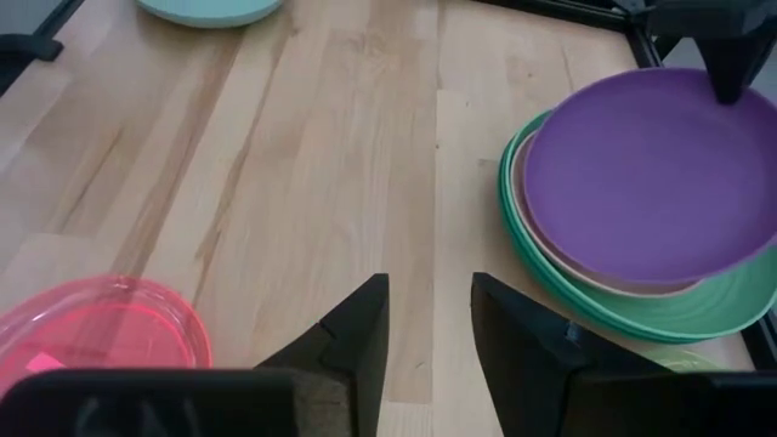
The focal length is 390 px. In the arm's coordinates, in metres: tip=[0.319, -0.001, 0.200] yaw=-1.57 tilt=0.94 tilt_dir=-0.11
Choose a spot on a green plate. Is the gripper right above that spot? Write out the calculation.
Green plate: at (702, 315)
Spot straight below the gripper: (362, 400)
Error right in the picture ≈ 0.264 m
Error up in the picture ≈ 0.061 m
Picture right, in the arm's axes = (cos(yaw), sin(yaw)) = (cos(-1.57), sin(-1.57)) = (0.001, -1.000)
Picture up, in the arm's axes = (-sin(yaw), cos(yaw)) = (1.000, 0.001)
Move = error right · picture right + error up · picture up = 0.264 · (0.001, -1.000) + 0.061 · (1.000, 0.001) = (0.061, -0.264) m
Target = tip + move = (0.319, -0.001) + (0.061, -0.264) = (0.380, -0.265) m
Length of the move = √(0.061² + (-0.264)²) = 0.271 m
Lined up (within 0.02 m)? 0.271 ≥ 0.02, so no
